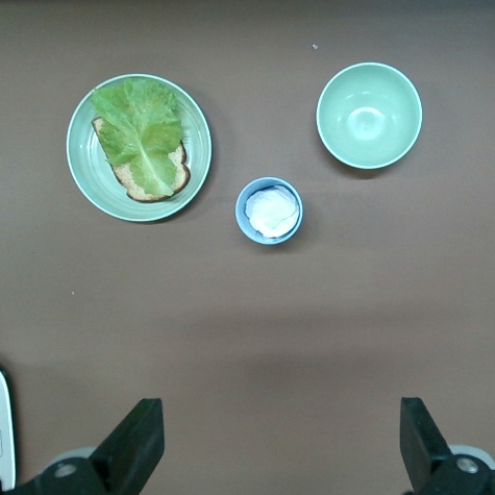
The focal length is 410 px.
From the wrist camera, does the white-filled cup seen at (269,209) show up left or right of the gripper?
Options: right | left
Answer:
left
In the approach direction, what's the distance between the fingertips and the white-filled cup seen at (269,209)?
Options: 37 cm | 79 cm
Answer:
37 cm
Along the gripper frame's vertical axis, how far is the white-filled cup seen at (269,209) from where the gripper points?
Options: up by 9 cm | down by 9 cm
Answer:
up by 9 cm
